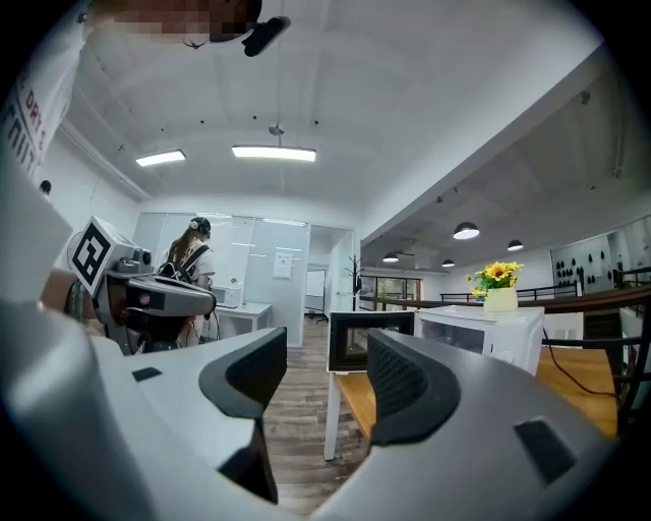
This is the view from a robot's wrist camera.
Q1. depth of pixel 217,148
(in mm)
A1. Approximately 2303 mm

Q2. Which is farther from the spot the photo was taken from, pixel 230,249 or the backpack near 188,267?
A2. Pixel 230,249

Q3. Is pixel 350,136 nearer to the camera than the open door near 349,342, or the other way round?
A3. The open door near 349,342

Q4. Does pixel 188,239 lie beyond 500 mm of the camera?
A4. Yep

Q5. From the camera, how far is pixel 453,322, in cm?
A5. Approximately 39.3 cm

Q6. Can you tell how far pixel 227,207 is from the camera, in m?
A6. Approximately 2.785 m

